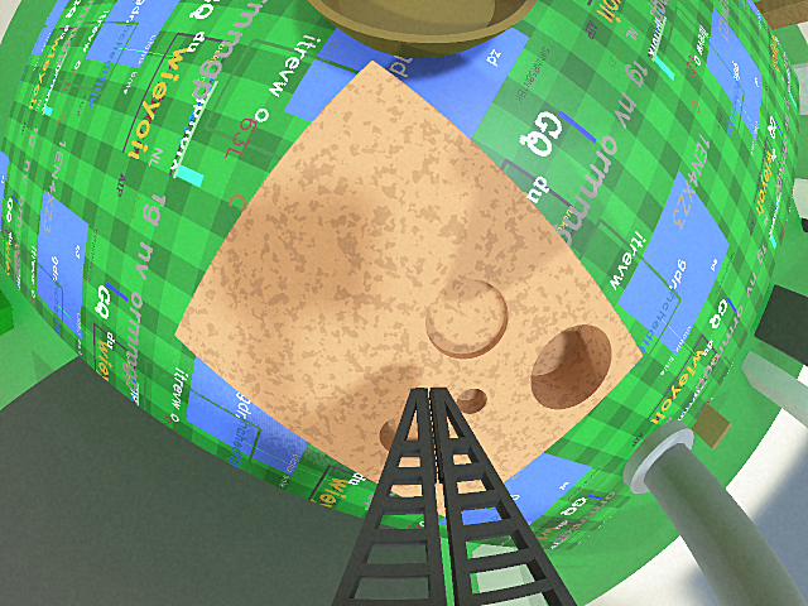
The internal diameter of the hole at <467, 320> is 0.03 m.
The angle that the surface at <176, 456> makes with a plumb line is 0 deg.
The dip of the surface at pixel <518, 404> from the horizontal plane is 0 deg.
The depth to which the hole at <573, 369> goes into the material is 0.03 m.
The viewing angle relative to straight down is 17 deg.
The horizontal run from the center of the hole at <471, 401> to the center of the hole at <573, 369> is 0.05 m.
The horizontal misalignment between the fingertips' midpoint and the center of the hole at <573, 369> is 0.07 m.
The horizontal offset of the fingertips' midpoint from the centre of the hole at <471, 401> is 0.03 m.
